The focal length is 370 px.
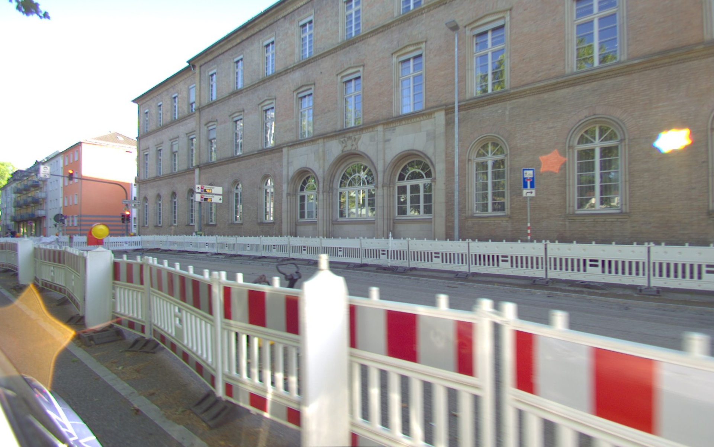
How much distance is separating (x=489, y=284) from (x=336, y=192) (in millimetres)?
9956

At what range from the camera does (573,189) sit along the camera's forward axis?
37.3 ft

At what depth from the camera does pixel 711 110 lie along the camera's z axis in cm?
938

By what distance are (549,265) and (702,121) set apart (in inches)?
205

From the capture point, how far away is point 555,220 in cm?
1166

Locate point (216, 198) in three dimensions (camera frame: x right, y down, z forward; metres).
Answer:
(-8.71, -1.50, 24.07)

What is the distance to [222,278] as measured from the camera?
11674mm

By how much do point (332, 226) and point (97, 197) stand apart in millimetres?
42832

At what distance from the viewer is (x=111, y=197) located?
4856cm

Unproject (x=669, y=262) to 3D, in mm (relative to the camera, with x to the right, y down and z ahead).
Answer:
(7115, 869, 8313)

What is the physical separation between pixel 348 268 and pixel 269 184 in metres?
10.1

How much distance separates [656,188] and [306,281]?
10040 mm

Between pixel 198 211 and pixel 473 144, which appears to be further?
pixel 198 211

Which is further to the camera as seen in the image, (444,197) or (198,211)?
(198,211)

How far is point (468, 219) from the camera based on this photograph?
1350cm

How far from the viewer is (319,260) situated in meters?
15.7

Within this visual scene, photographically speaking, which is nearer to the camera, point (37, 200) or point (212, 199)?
point (212, 199)

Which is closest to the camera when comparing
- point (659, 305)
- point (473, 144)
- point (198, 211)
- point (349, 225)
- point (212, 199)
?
point (659, 305)

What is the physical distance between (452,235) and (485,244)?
2.96 meters

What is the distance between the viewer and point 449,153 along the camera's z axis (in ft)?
46.1

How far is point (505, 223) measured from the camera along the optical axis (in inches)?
498

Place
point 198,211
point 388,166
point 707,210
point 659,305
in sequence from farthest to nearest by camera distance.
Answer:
point 198,211, point 388,166, point 707,210, point 659,305

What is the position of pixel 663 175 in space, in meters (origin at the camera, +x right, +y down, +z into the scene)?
(8.39, -1.22, 9.97)
